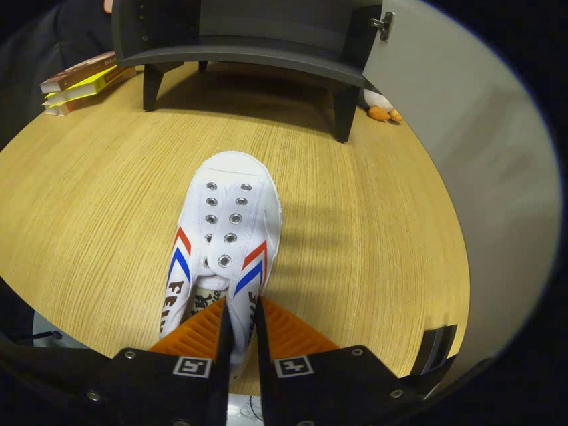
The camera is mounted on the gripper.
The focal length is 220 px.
Prompt: What's the distance to the point at 328,238 from the camera position in inches? Format: JSON
Response: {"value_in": 8.4}

Prompt: Camera distance of the point at 157,274 in inches? Format: JSON
Response: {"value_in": 6.1}

Prompt: Distance of the point at 398,153 from the lens in inches? Format: JSON
Response: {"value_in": 12.8}

Prompt: What's the depth to the point at 269,320 in inches? Format: JSON
Response: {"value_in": 4.5}

Prompt: Could you check which is nearer to the camera, the point at 294,191 or the point at 358,170? Format: JSON
Response: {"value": "point at 294,191"}

Prompt: Is the point at 178,210 nearer than 5.5in to the camera or not? Format: JSON
Response: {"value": false}

